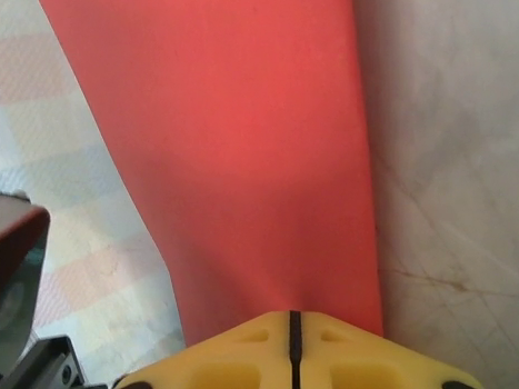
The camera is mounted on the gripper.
Input: move needed by the fingertips to reach the red paper at pixel <201, 18>, gripper frame
Output: 2.0 cm to the left, 6.1 cm up and 2.8 cm forward to get there.
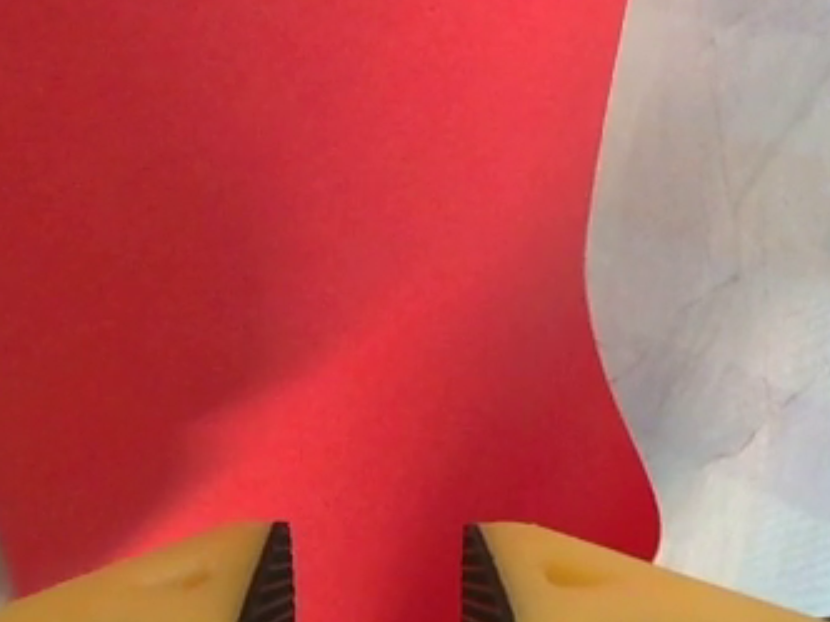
Input: move needed by the fingertips to reach the red paper at pixel <236, 21>, gripper frame
Output: 1.3 cm to the left, 4.6 cm up and 2.5 cm forward to get there.
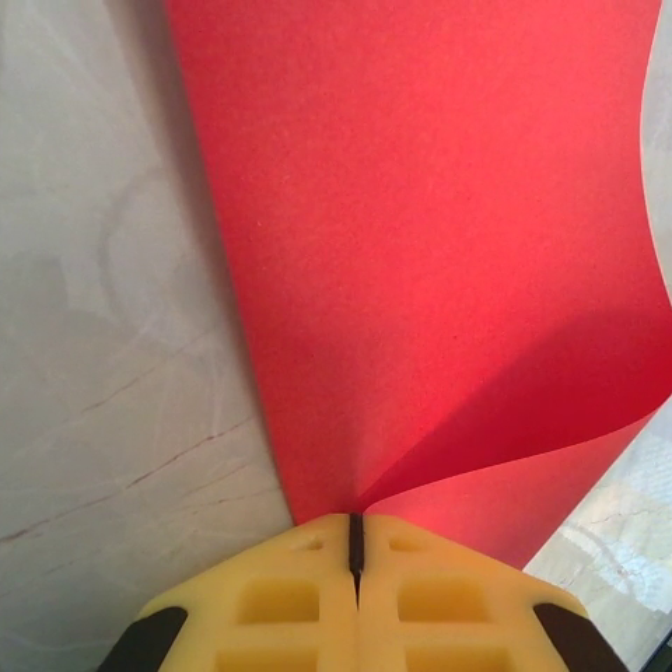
Input: move needed by the fingertips to reach the red sheet at pixel <424, 161>, gripper frame
Output: 1.0 cm to the right, 6.0 cm up and 1.5 cm forward to get there.
